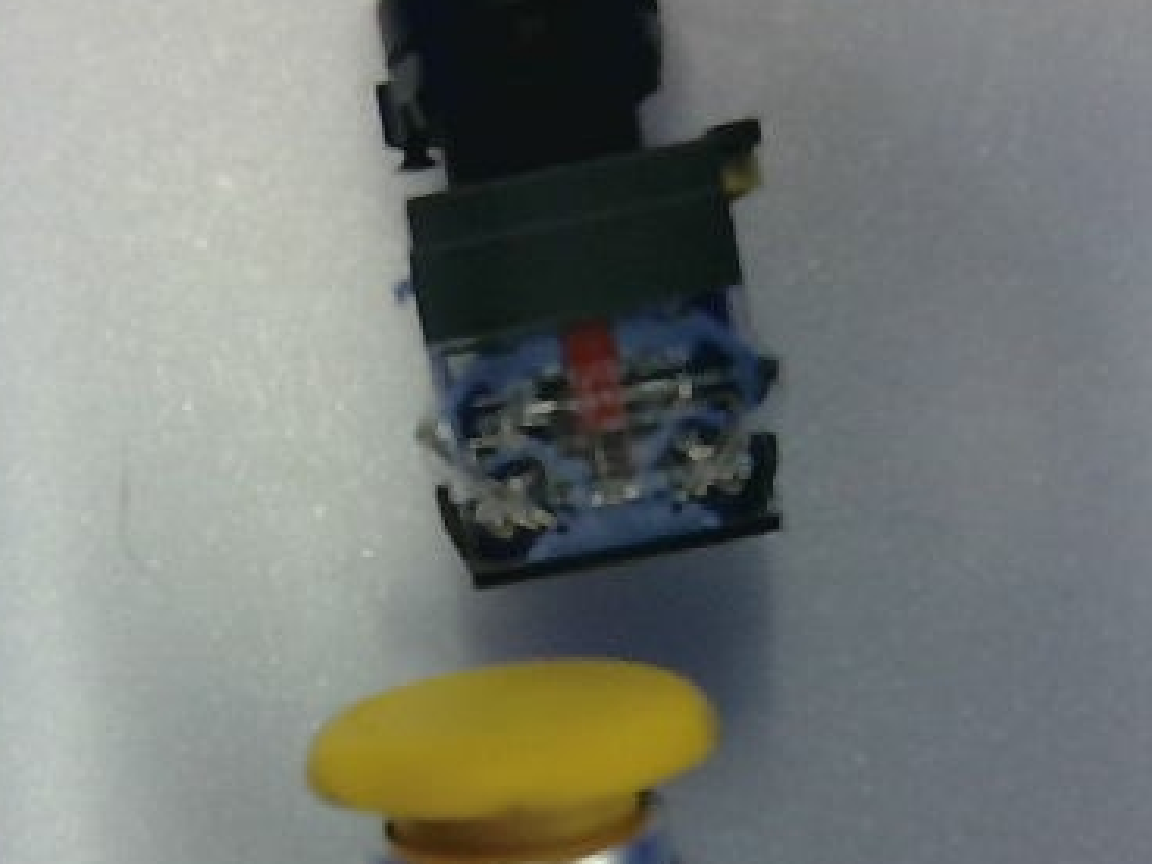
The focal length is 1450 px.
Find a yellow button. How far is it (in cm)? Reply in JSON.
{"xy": [536, 740], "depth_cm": 13.6}
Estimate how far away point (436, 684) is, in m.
0.16
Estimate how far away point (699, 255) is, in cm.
14.3
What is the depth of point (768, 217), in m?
0.17
